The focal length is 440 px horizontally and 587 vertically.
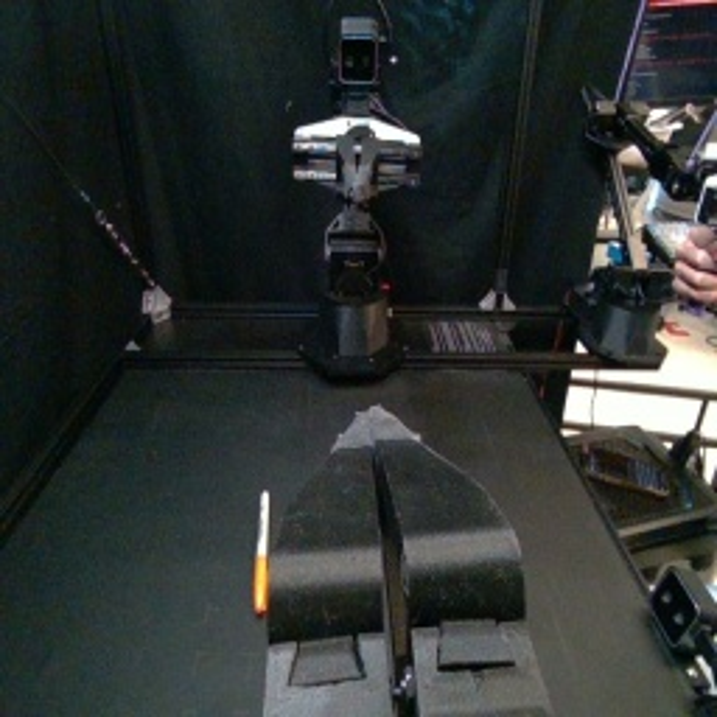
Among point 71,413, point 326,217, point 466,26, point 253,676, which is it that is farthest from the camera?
point 326,217

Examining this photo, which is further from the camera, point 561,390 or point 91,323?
point 561,390

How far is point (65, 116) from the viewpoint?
2.168 ft

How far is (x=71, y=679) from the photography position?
15.77 inches

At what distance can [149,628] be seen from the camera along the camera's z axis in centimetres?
43.8

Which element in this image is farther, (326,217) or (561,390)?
(561,390)

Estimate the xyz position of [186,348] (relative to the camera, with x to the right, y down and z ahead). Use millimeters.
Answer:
(-330, -21, 842)

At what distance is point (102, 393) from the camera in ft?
2.35

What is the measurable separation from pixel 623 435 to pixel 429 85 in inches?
27.88

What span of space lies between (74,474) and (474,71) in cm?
83.1

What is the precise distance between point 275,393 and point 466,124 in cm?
53.1

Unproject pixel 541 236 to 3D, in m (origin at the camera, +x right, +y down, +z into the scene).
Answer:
(0.395, -0.204, 0.937)

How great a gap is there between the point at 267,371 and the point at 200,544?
1.042 ft

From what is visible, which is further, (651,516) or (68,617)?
(651,516)

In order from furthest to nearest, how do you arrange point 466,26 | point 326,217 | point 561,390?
point 561,390 → point 326,217 → point 466,26

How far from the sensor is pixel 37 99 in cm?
60.3

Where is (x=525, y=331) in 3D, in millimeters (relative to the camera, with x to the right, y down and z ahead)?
(389, -55, 1016)

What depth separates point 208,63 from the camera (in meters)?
0.80

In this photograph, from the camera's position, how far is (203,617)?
0.45 meters

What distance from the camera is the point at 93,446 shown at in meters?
0.63

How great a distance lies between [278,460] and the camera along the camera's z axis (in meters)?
0.62

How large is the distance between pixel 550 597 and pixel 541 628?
36mm

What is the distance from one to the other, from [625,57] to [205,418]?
2.961 feet
